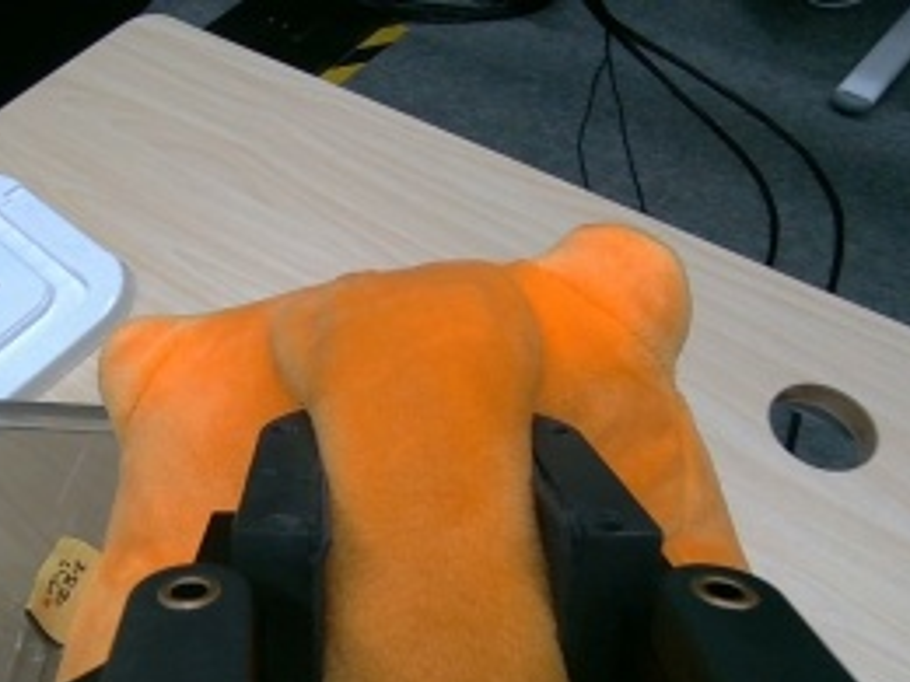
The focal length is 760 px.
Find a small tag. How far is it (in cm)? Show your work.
Position in the image: (68, 564)
Opposite edges: (42, 632), (76, 540)
Size in the image = √((76 − 42)² + (632 − 540)²) = 98 px
True size ≈ 4.3 cm
Depth = focal length × true size / size in the image = 760 × 4.3 / 98 = 33.3 cm
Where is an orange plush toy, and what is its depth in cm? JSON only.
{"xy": [418, 354], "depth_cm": 11.9}
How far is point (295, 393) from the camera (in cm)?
13.9
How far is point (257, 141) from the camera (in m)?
0.502
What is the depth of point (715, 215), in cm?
130.3
